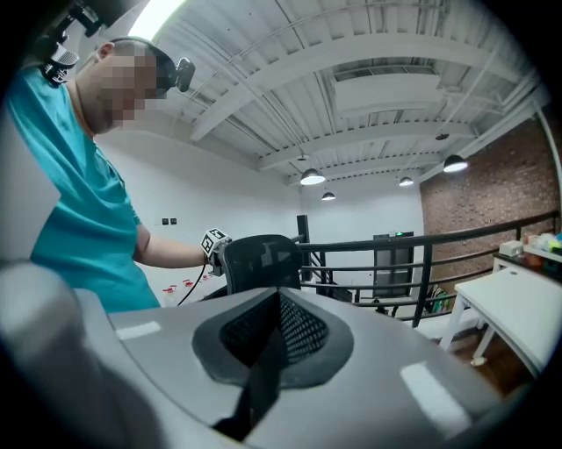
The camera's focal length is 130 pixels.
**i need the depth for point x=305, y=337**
6.4 centimetres

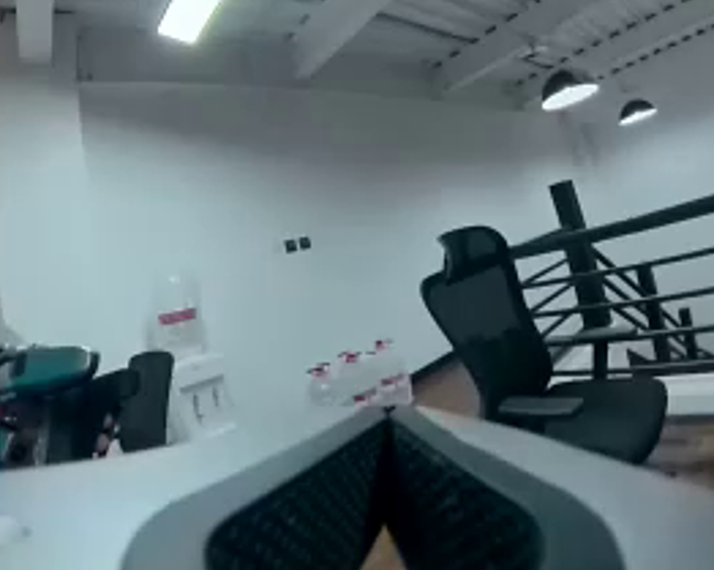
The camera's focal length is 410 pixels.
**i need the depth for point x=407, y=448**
9.9 centimetres

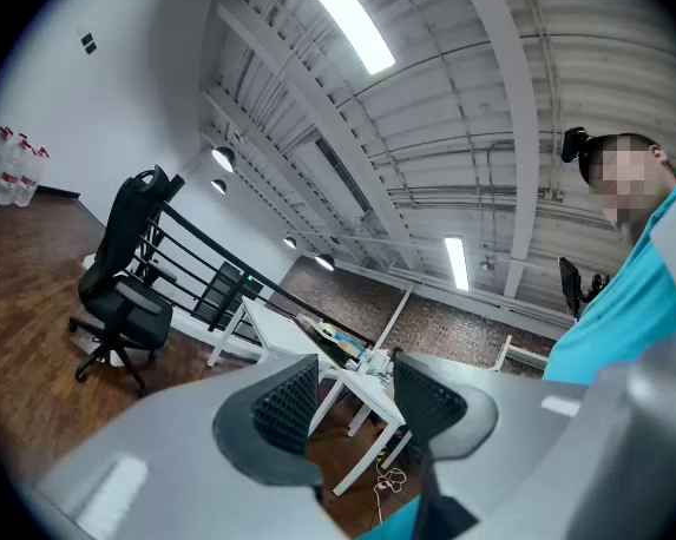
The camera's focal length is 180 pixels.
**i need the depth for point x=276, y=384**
6.4 centimetres

